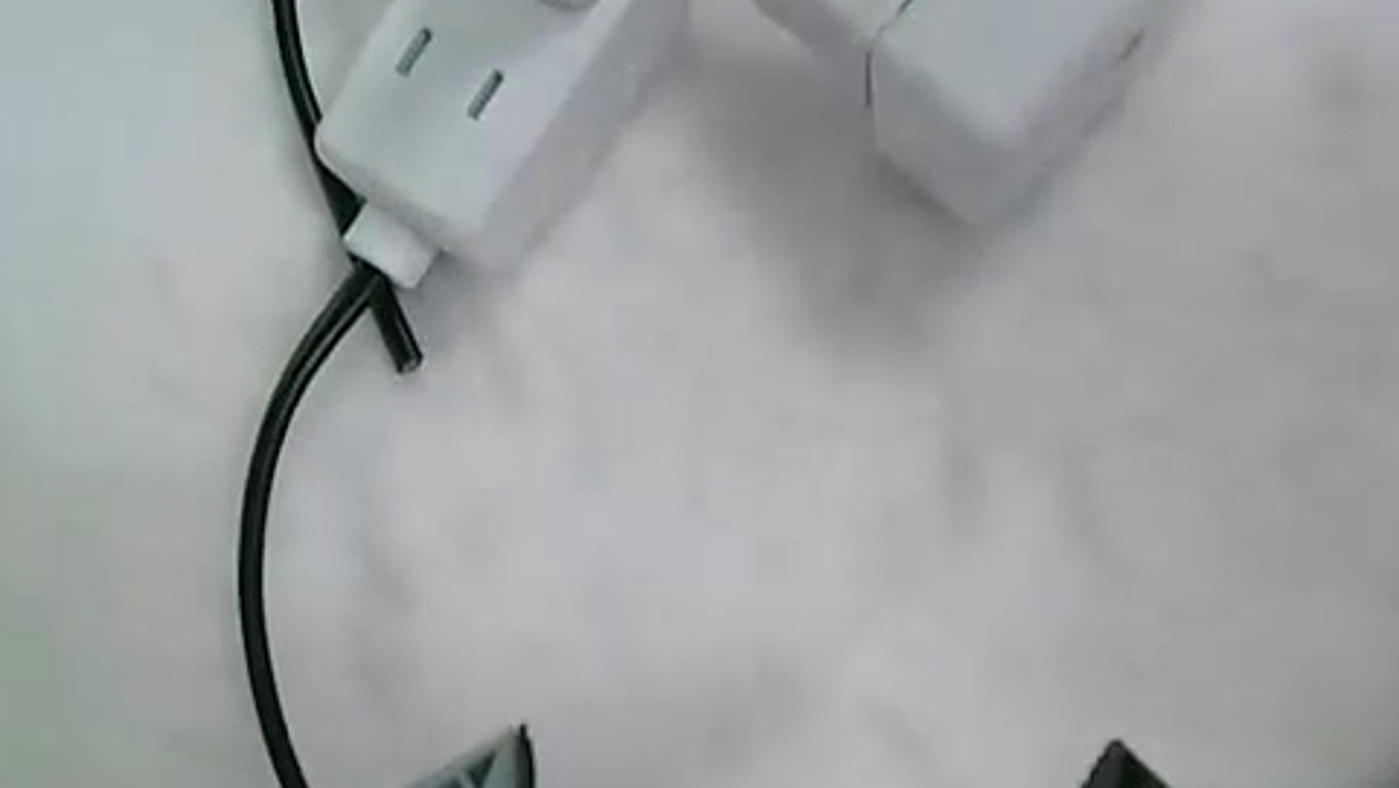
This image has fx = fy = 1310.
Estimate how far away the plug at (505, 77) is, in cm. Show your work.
Physical span ≈ 3.4 cm
Opposite edges: (379, 24), (620, 125)
Span in pixels = √((620 - 379)² + (125 - 24)²) = 261 px
Depth = focal length × physical span / span in pixels = 1310 × 3.4 / 261 = 17.1 cm
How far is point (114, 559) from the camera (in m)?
0.192
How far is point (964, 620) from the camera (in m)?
0.166
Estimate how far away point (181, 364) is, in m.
0.193
